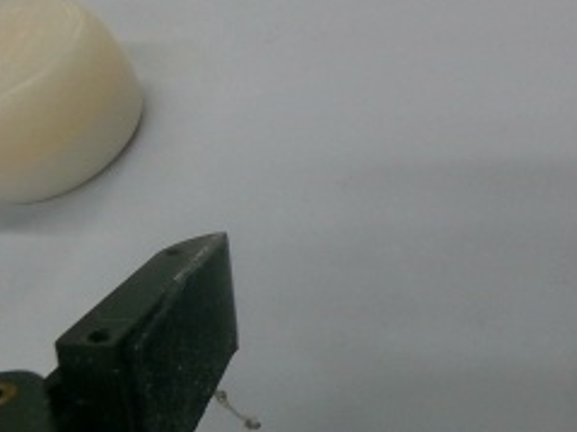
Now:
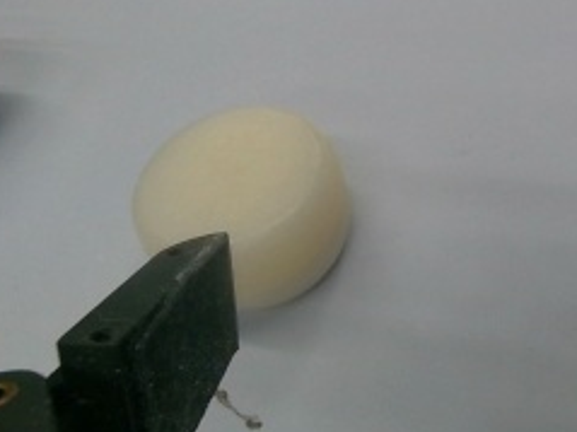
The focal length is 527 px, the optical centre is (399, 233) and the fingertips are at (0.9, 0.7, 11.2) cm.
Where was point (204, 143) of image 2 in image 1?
out of view
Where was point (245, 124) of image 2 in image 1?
[8, 8]
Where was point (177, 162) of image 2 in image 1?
out of view
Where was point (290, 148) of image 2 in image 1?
[51, 25]
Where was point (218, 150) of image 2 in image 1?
out of view
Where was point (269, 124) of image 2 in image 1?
[34, 4]
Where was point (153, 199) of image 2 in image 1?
out of view
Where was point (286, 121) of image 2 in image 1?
[53, 2]
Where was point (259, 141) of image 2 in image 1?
[19, 21]
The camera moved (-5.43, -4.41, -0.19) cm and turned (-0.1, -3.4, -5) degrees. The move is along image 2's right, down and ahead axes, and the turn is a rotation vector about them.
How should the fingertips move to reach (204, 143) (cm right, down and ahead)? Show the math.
In image 1: out of view, so can't triangulate
Depth ≈ 16.6 cm
Right of the camera = (x - centre x) * depth / focal length = (204 - 399) * 16.6 / 527 = -6.1 cm
Down from the camera = (y - centre y) * depth / focal length = (143 - 233) * 16.6 / 527 = -2.8 cm
From the fingertips = (right, down, depth) - fingertips = (-6.1, -2.8, 16.6) - (0.9, 0.7, 11.2) = (-7.0, -3.5, 5.4) cm
Between the fingers? no
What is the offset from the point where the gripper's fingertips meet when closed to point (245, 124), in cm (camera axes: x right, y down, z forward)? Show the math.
In image 1: (8, 8)
Lens distortion: small
Corrected for the turn = (8, 8) rotated by (0.1, 3.4, 5) degrees = (74, -15)
Disparity in x = 74 - 245 = -171 px
Pixels from centre = 74 - 399 = -325 px
Depth = (focal length * move right - pixels from centre * move ahead) / disparity = (527 * (-5.43) - (-325) * (-0.19)) / (-171) = (-2861.61 - 61.75) / (-171) = -2923.36 / (-171) = 17.1 cm
Right of the camera = (x - centre x) * depth / focal length = (245 - 399) * 17.1 / 527 = -5.0 cm
Down from the camera = (y - centre y) * depth / focal length = (124 - 233) * 17.1 / 527 = -3.5 cm
From the fingertips = (right, down, depth) - fingertips = (-5.0, -3.5, 17.1) - (0.9, 0.7, 11.2) = (-5.9, -4.2, 5.9) cm
Between the fingers? no
